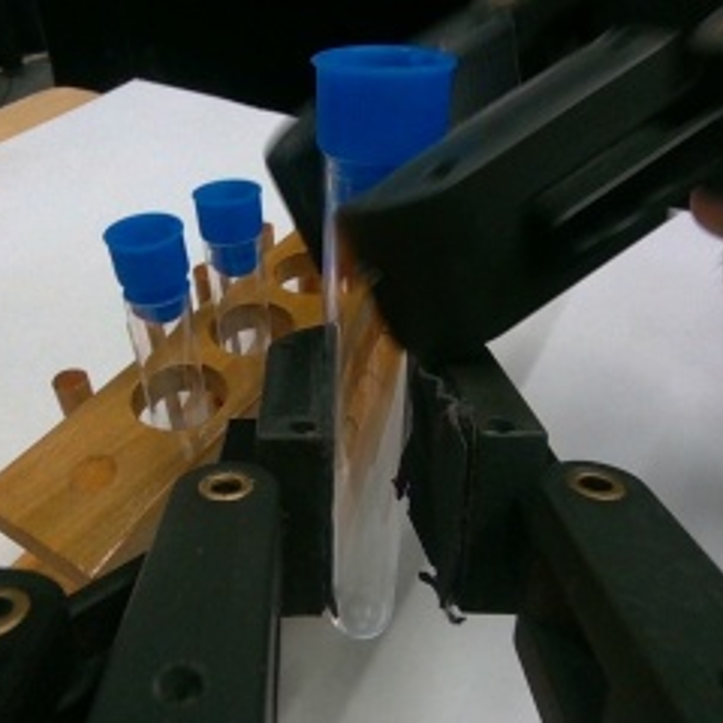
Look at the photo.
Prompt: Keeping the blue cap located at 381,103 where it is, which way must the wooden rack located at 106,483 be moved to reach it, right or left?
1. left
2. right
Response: 2.

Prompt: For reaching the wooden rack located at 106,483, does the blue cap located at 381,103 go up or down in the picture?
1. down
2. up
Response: 1.

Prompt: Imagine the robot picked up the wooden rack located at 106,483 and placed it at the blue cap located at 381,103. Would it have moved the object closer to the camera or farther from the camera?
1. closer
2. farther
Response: 1.

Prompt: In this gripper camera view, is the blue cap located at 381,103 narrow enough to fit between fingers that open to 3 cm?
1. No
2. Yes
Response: 2.

